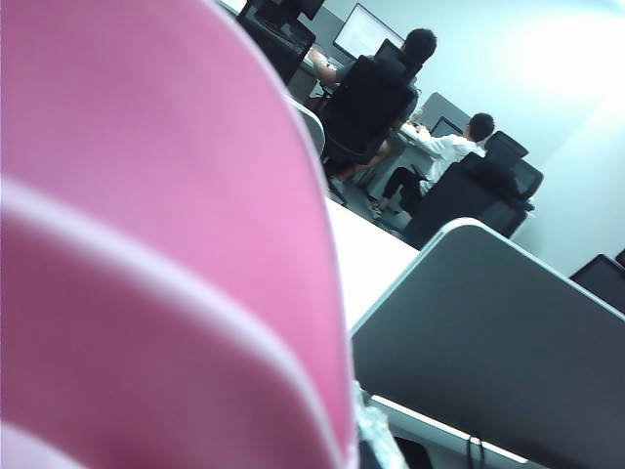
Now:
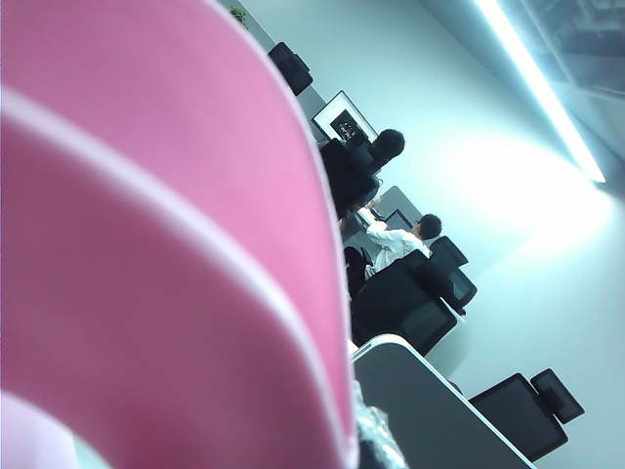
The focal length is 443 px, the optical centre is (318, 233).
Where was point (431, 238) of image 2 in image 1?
[484, 138]
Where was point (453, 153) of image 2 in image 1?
[492, 40]
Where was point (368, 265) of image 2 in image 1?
[422, 180]
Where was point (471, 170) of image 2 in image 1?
[514, 53]
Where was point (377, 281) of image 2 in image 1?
[435, 194]
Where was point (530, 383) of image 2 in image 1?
[616, 261]
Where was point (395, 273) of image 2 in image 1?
[452, 179]
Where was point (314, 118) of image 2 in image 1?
[335, 41]
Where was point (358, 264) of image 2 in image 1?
[412, 182]
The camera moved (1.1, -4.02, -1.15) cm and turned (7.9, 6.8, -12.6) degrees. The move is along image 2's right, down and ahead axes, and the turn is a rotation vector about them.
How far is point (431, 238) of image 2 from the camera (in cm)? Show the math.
In image 1: (484, 138)
Lens distortion: small
Corrected for the turn = (484, 138) rotated by (-7.9, -6.8, 12.6) degrees = (434, 233)
Disparity in y = 233 - 238 = -5 px, too small to triangulate
Depth ≈ 302.6 cm
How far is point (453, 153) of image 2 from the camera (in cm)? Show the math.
In image 1: (492, 40)
Lens distortion: small
Corrected for the turn = (492, 40) rotated by (-7.9, -6.8, 12.6) degrees = (456, 148)
Disparity in y = 148 - 153 = -5 px, too small to triangulate
Depth ≈ 345.6 cm
